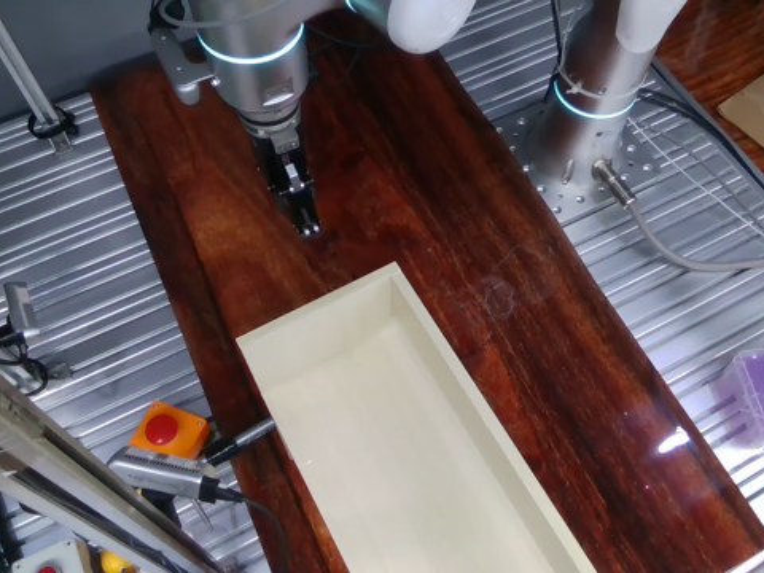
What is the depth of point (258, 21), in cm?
64.5
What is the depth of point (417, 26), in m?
0.627
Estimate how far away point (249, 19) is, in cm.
64.0
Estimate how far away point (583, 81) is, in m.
1.035
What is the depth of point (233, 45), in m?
0.664
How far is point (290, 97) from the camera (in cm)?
74.5
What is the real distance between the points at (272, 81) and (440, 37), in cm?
17.1
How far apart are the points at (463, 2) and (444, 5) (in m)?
0.026
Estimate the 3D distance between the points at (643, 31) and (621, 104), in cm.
14.5
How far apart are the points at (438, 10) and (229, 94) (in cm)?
23.3
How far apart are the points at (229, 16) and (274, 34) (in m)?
0.045
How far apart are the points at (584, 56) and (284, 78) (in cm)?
47.7
